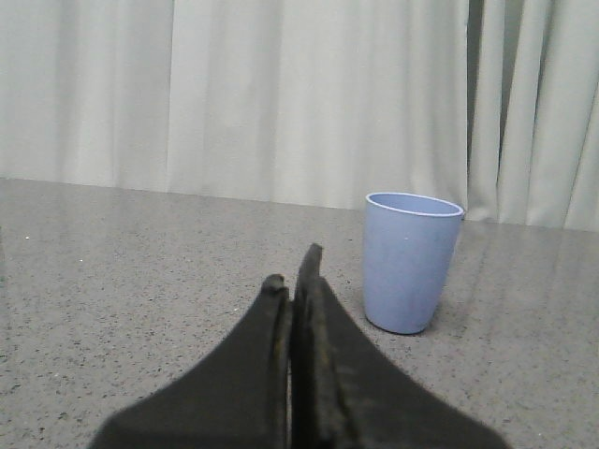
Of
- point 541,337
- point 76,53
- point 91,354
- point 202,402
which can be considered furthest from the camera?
point 76,53

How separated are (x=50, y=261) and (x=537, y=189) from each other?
75.3cm

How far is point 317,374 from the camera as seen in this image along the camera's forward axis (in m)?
0.078

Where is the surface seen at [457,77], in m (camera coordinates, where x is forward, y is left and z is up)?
(0.742, -0.252, 0.203)

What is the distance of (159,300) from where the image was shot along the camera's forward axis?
39.8 centimetres

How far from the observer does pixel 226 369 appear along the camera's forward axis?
0.074 meters

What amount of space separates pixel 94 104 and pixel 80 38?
10.2 cm

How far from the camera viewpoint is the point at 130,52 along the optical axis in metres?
0.738

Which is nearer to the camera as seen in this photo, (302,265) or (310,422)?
(310,422)

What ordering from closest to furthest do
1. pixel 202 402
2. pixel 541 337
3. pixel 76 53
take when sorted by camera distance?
pixel 202 402 < pixel 541 337 < pixel 76 53

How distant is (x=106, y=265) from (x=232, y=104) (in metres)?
0.380

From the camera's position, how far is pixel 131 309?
380mm

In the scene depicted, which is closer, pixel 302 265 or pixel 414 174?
pixel 302 265

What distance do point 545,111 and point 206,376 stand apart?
84.9 cm

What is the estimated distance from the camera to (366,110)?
0.765 meters

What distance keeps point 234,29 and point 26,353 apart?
0.571m

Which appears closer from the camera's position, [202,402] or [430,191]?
[202,402]

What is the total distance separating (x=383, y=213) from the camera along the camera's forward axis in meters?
0.356

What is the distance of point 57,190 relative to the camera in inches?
29.51

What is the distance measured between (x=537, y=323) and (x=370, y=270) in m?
0.176

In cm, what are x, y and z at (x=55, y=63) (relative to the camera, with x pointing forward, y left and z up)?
(74.4, 39.3, 22.6)

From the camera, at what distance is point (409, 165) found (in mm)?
792

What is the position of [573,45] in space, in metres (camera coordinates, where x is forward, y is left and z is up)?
(0.748, -0.442, 0.256)
